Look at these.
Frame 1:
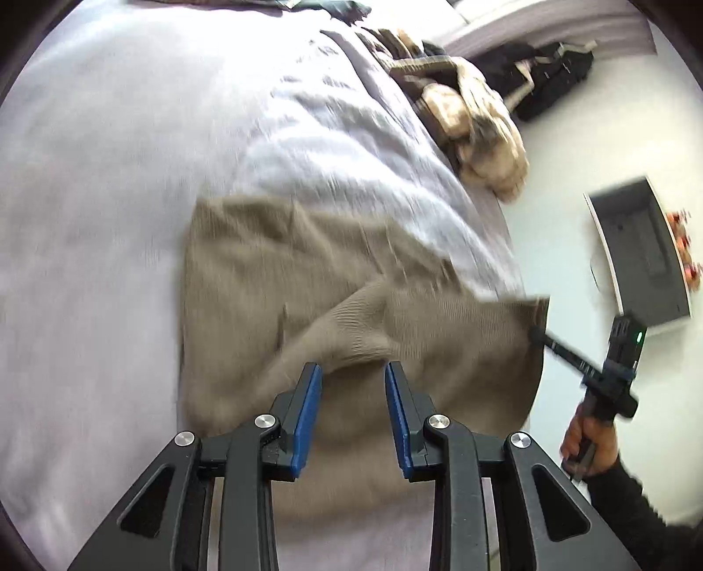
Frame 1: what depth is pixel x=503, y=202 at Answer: 0.665 meters
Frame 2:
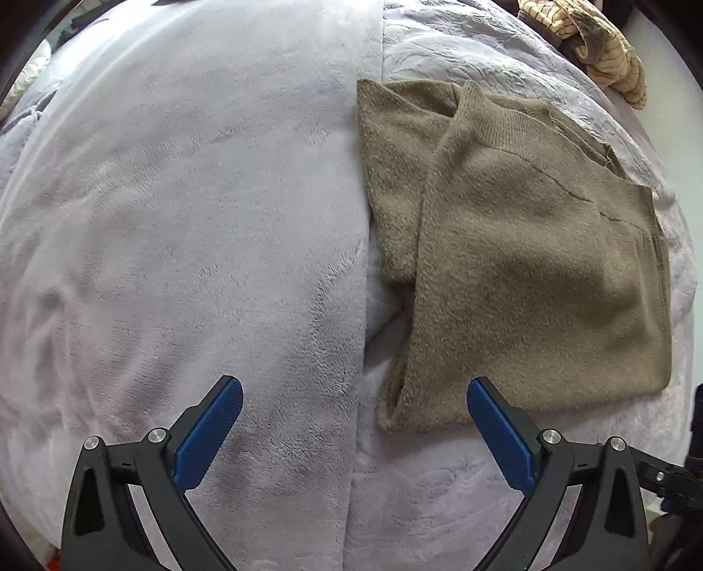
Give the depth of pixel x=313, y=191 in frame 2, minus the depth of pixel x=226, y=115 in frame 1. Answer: -0.049 meters
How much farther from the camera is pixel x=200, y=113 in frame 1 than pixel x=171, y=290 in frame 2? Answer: 0.049 meters
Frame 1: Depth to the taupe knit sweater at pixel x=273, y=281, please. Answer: 0.209 meters
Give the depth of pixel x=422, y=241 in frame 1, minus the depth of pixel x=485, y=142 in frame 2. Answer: 0.183 meters
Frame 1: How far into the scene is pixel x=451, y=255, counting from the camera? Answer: 0.390 meters
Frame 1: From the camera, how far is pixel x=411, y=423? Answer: 0.077 meters
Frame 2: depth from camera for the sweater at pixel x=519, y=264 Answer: 0.157 meters
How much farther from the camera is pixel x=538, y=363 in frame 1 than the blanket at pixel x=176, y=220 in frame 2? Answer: 0.136 meters
